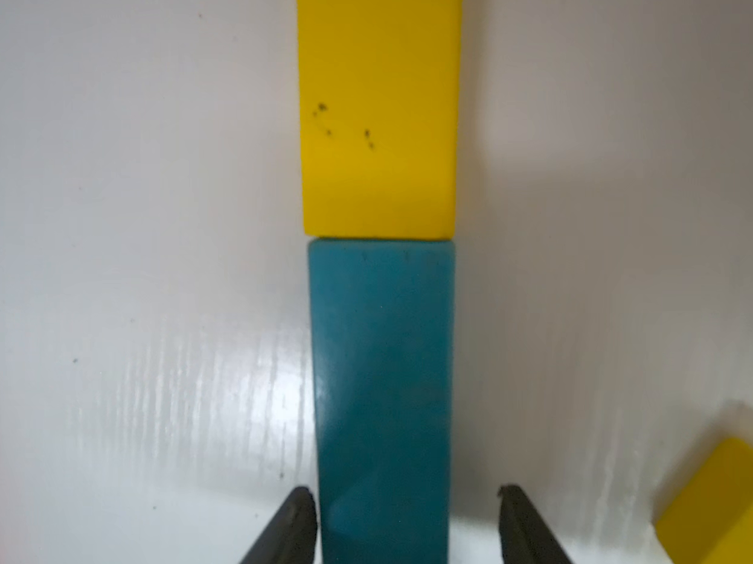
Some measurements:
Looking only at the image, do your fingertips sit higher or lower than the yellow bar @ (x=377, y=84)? In the image, the fingertips appear lower than the yellow bar @ (x=377, y=84).
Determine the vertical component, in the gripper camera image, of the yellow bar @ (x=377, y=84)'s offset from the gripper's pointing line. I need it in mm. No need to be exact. According to the wrist camera, the yellow bar @ (x=377, y=84) sits relative to the claw's center line at 85 mm up.
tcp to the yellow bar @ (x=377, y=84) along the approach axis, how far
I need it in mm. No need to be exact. For the fingertips to be even with the yellow bar @ (x=377, y=84), the arm must advance 22 mm.
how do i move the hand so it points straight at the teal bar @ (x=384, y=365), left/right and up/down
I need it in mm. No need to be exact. Pointing the fingers straight at the teal bar @ (x=384, y=365) calls for a shift of 4 mm to the left and 36 mm up.
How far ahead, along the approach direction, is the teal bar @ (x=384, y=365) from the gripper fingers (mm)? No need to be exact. In the pointing direction, the distance still to close between the jaws and the teal bar @ (x=384, y=365) is 6 mm.
